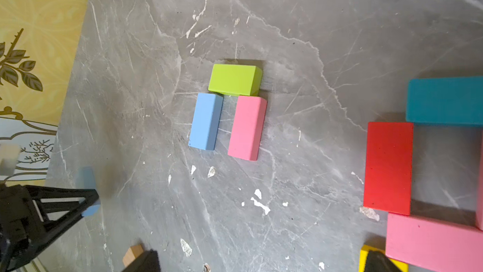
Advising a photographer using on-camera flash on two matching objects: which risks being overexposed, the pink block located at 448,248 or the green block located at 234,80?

the pink block

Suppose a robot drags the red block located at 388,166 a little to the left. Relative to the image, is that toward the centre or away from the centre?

toward the centre

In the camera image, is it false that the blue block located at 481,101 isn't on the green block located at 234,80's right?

yes

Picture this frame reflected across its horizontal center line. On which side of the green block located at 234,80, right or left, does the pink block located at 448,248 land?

right

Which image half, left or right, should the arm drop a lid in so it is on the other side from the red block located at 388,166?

left

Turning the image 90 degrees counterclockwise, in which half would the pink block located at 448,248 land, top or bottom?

top

